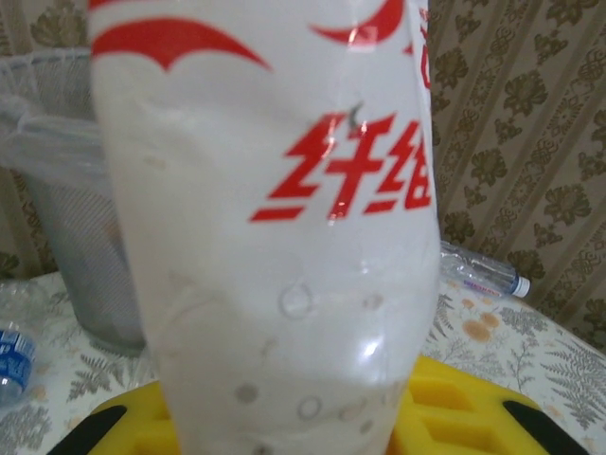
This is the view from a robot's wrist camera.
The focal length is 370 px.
> what depth is the spot at pixel <517, 264> at
Roughly 68.5 cm.
> dist the spot at pixel <517, 264> to the spot at pixel <552, 323>?
Roughly 12.8 cm.
> Judging from the image, how far is the spot at pixel <532, 328> from the spot at pixel <412, 227>?
Roughly 63.1 cm.
> Is the distance from the camera to the spot at pixel <412, 227> greater than the distance to the spot at pixel <552, 323>? Yes or no?
No.
> Would the spot at pixel <532, 328> be more than 80 cm from the camera in this shot? Yes or no?
No.
> Checking: how far is the spot at pixel <576, 166> from my camera right now?
Roughly 57.0 cm.
> Estimate how far from the lens the spot at pixel <423, 216> is.
Roughly 6.6 cm.
